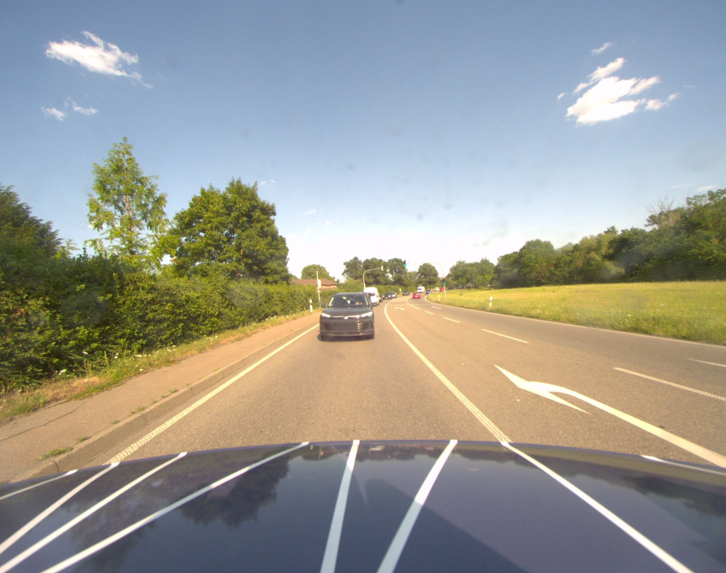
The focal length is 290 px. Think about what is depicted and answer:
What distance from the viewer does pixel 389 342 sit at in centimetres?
982

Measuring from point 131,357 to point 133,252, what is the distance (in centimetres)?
912

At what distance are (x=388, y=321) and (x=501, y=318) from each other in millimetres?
6438

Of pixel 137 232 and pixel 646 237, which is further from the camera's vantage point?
pixel 646 237

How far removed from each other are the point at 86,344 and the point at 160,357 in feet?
5.23

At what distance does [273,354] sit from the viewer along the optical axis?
27.2 ft

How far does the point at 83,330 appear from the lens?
530 cm

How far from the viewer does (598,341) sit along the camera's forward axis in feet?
28.4

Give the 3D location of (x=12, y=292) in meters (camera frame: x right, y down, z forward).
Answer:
(-5.50, 0.09, 4.39)

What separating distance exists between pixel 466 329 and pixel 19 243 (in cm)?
1754

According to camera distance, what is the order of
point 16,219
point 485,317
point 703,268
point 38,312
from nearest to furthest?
point 38,312, point 16,219, point 485,317, point 703,268

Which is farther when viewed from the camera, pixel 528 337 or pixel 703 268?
pixel 703 268

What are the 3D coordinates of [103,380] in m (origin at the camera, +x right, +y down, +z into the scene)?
(-4.63, 1.67, 4.96)

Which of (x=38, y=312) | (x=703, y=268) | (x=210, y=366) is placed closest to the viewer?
(x=38, y=312)

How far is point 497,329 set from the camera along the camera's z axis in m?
12.0

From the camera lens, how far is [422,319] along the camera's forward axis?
17162 mm

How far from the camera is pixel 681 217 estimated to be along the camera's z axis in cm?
5150

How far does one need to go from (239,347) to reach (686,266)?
2733 inches

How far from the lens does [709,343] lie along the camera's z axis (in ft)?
24.3

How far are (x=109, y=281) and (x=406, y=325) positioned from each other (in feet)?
38.0

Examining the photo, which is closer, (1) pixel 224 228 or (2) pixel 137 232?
(2) pixel 137 232

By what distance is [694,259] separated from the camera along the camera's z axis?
44856mm

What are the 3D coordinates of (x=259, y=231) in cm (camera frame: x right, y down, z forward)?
(-755, -395, 2088)
